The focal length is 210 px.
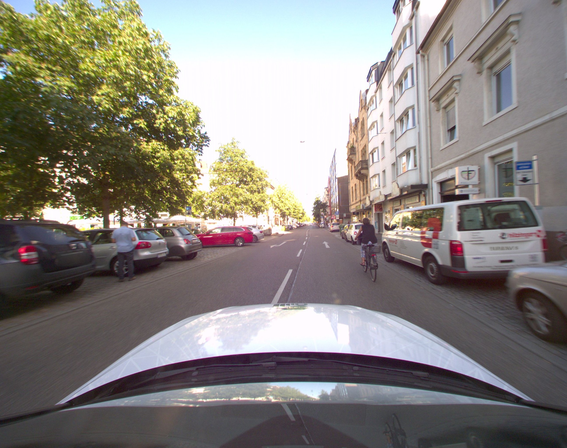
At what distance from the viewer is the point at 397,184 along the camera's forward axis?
15.1 meters

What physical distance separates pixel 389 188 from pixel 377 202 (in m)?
1.78

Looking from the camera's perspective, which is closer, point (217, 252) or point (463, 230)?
point (463, 230)

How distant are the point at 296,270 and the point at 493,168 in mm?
8963

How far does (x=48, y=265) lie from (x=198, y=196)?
2103 cm

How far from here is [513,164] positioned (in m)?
6.58

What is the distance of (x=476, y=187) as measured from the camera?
922 centimetres

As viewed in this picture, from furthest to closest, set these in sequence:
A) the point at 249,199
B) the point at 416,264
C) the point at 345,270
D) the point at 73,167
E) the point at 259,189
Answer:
the point at 259,189 → the point at 249,199 → the point at 73,167 → the point at 345,270 → the point at 416,264

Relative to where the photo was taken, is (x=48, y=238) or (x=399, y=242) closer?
(x=48, y=238)

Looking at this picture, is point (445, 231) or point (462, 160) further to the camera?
point (462, 160)

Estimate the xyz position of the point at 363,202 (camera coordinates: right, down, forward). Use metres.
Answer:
(10.82, -2.90, 30.04)

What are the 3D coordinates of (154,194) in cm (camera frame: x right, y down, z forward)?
(-742, -154, 1185)

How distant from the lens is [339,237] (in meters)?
22.3

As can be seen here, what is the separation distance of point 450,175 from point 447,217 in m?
8.28

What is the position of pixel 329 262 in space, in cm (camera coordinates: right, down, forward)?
(167, 153, 832)

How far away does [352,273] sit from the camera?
21.0 ft

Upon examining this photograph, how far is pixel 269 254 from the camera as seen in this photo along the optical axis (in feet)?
35.3

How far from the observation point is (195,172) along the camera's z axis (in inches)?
413

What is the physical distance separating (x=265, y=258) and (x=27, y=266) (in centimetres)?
697

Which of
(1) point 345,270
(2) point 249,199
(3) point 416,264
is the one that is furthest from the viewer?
(2) point 249,199

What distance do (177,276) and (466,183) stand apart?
11762mm

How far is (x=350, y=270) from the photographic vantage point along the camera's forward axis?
22.6ft

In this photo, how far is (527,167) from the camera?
6.54 metres
